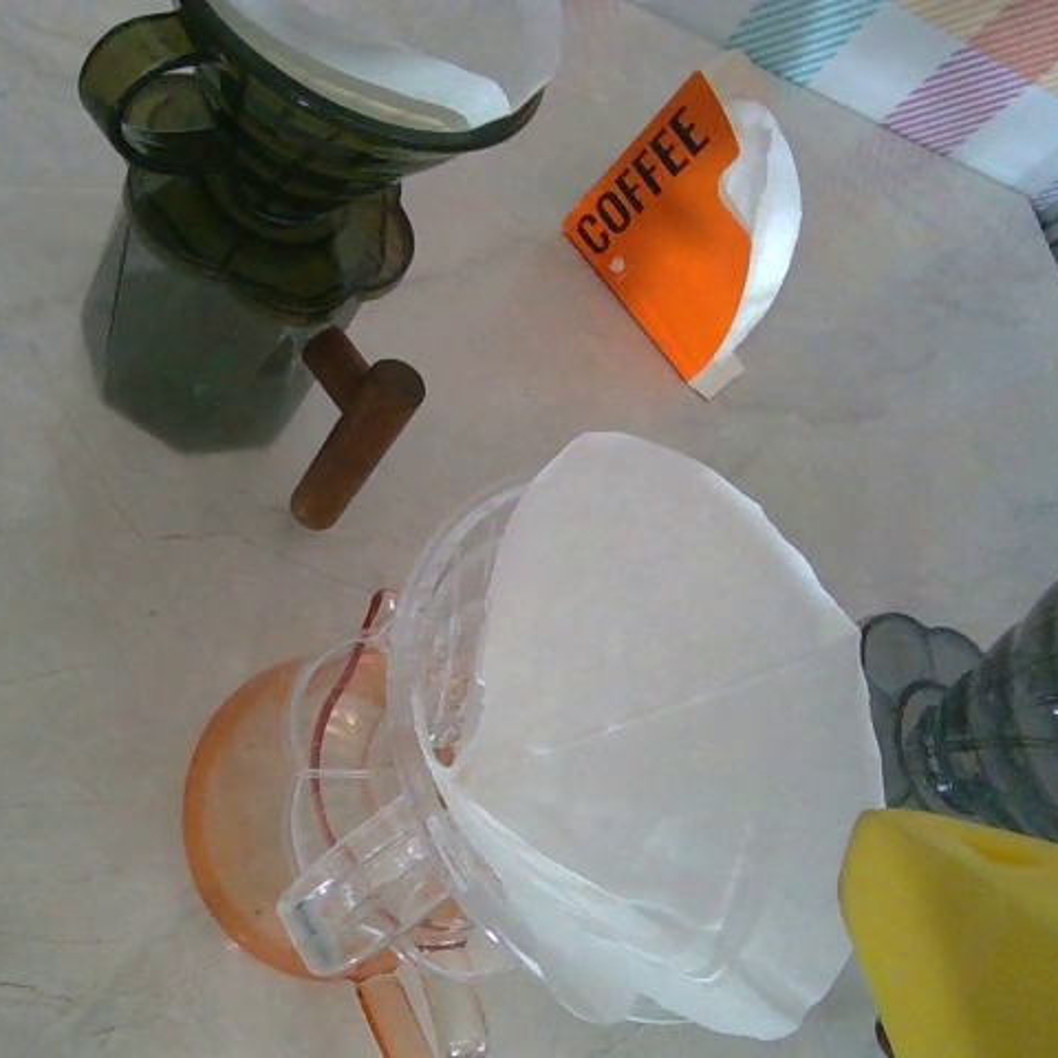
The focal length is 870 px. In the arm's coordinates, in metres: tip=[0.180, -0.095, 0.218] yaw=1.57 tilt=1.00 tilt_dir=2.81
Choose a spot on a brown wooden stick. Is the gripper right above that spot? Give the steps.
Brown wooden stick: at (351, 428)
Going straight down, the gripper lands at: (103, 932)
Offset right in the picture ~ 0.046 m
Offset up in the picture ~ 0.147 m
Picture right, in the arm's axes = (cos(yaw), sin(yaw)) = (cos(1.57), sin(1.57)) = (0.001, 1.000)
Picture up, in the arm's axes = (-sin(yaw), cos(yaw)) = (-1.000, 0.001)
Move = offset right * picture right + offset up * picture up = 0.046 * (0.001, 1.000) + 0.147 * (-1.000, 0.001) = (-0.147, 0.046) m
Goal = tip + move = (0.180, -0.095) + (-0.147, 0.046) = (0.033, -0.049) m
Distance to move = sqrt((-0.147)**2 + 0.046**2) = 0.154 m
Lined up (within 0.02 m)? 0.154 >= 0.02, so no
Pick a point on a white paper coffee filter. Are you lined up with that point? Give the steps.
White paper coffee filter: at (668, 728)
Going straight down, the gripper lands at: (103, 932)
Offset right in the picture ~ 0.094 m
Offset up in the picture ~ 0.037 m
Picture right, in the arm's axes = (cos(yaw), sin(yaw)) = (cos(1.57), sin(1.57)) = (0.001, 1.000)
Picture up, in the arm's axes = (-sin(yaw), cos(yaw)) = (-1.000, 0.001)
Move = offset right * picture right + offset up * picture up = 0.094 * (0.001, 1.000) + 0.037 * (-1.000, 0.001) = (-0.037, 0.094) m
Goal = tip + move = (0.180, -0.095) + (-0.037, 0.094) = (0.143, -0.001) m
Distance to move = sqrt((-0.037)**2 + 0.094**2) = 0.101 m
Lined up (within 0.02 m)? 0.101 >= 0.02, so no
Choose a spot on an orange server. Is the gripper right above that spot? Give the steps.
Orange server: at (250, 814)
Going straight down, the gripper lands at: (103, 932)
Offset right in the picture ~ 0.042 m
Offset up in the picture ~ 0.037 m
Picture right, in the arm's axes = (cos(yaw), sin(yaw)) = (cos(1.57), sin(1.57)) = (0.001, 1.000)
Picture up, in the arm's axes = (-sin(yaw), cos(yaw)) = (-1.000, 0.001)
Move = offset right * picture right + offset up * picture up = 0.042 * (0.001, 1.000) + 0.037 * (-1.000, 0.001) = (-0.037, 0.042) m
Goal = tip + move = (0.180, -0.095) + (-0.037, 0.042) = (0.143, -0.053) m
Distance to move = sqrt((-0.037)**2 + 0.042**2) = 0.056 m
Lined up (within 0.02 m)? 0.056 >= 0.02, so no
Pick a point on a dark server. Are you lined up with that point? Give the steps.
Dark server: at (199, 366)
Going straight down, the gripper lands at: (103, 932)
Offset right in the picture ~ -0.001 m
Offset up in the picture ~ 0.171 m
Picture right, in the arm's axes = (cos(yaw), sin(yaw)) = (cos(1.57), sin(1.57)) = (0.001, 1.000)
Picture up, in the arm's axes = (-sin(yaw), cos(yaw)) = (-1.000, 0.001)
Move = offset right * picture right + offset up * picture up = -0.001 * (0.001, 1.000) + 0.171 * (-1.000, 0.001) = (-0.171, -0.001) m
Goal = tip + move = (0.180, -0.095) + (-0.171, -0.001) = (0.009, -0.096) m
Distance to move = sqrt((-0.171)**2 + (-0.001)**2) = 0.171 m
Lined up (within 0.02 m)? 0.171 >= 0.02, so no
